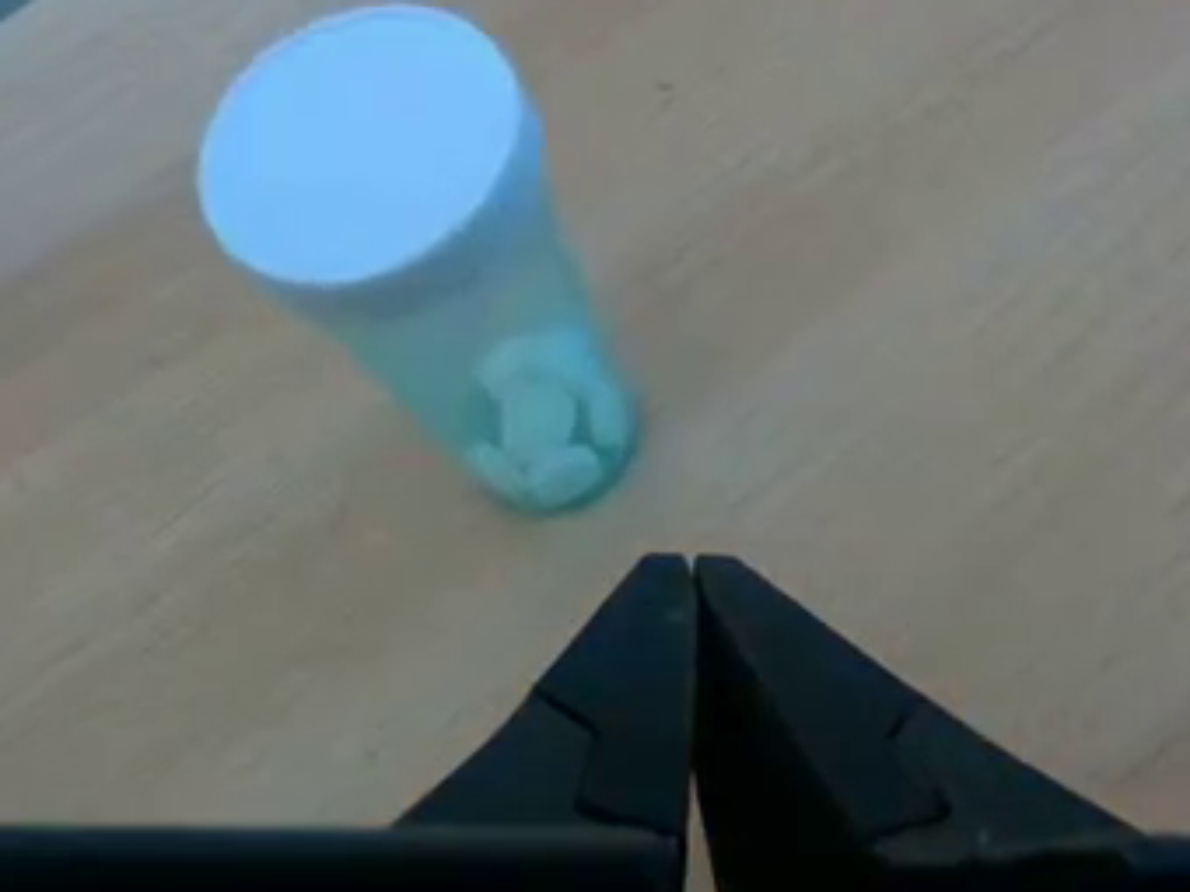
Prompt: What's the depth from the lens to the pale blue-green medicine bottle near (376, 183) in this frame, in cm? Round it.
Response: Close to 8 centimeters.

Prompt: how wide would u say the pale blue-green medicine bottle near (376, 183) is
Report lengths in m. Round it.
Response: Best guess: 0.02 meters.

